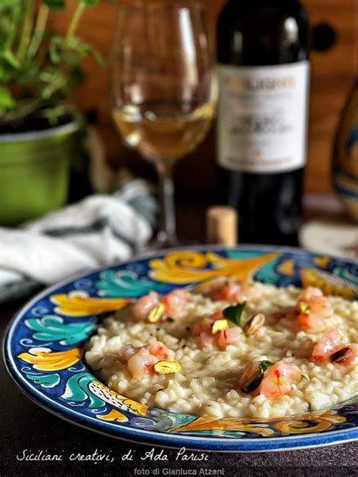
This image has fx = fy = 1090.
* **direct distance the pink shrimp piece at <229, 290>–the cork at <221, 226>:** 11.8 centimetres.
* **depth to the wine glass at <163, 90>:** 86.2 centimetres.
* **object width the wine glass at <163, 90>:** 7.9 centimetres.
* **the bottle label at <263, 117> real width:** 8.3 centimetres.
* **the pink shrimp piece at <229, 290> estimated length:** 3.0 centimetres.
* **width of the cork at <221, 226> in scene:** 2.3 centimetres.
